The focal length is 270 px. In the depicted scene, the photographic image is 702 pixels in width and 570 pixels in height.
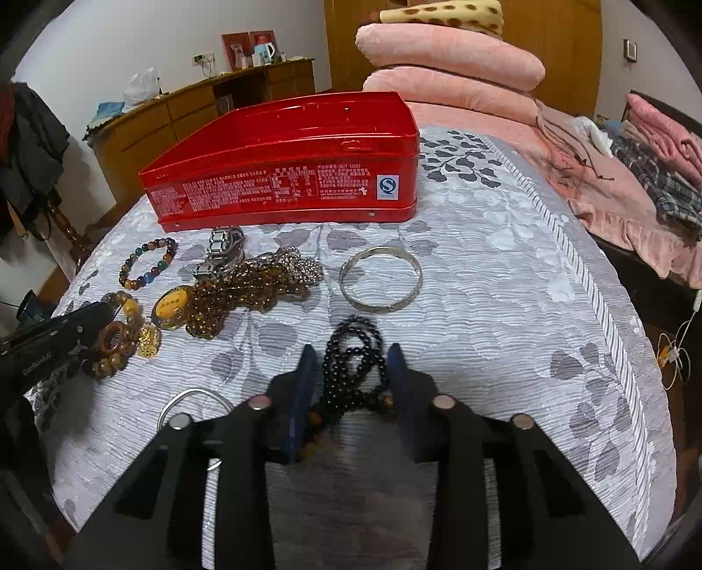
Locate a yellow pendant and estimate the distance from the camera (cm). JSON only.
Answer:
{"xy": [232, 302], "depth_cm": 14.7}

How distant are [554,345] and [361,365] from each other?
110 mm

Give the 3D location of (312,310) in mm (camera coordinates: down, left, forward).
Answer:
(12, 22, 149)

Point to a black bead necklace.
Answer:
[355, 355]

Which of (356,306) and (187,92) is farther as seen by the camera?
(187,92)

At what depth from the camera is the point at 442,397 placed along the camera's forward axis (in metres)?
0.076

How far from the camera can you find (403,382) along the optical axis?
86mm

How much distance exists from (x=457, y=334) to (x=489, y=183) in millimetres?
191

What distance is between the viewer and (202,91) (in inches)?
46.33

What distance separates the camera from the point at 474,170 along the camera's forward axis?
0.259m

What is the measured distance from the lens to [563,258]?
16.2 cm

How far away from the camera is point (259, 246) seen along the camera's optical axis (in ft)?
0.625

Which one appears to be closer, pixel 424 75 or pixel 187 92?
pixel 424 75

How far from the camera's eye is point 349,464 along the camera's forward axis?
94 mm

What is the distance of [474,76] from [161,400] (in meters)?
1.034

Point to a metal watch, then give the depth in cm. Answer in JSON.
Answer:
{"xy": [223, 250], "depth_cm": 17.1}

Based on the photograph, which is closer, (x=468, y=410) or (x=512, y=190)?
(x=468, y=410)

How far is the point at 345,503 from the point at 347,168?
0.186m

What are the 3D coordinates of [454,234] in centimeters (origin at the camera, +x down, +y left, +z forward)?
(-3.9, -7.5, 18.5)

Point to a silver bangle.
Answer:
[381, 285]

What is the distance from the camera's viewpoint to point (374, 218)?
19.7 cm
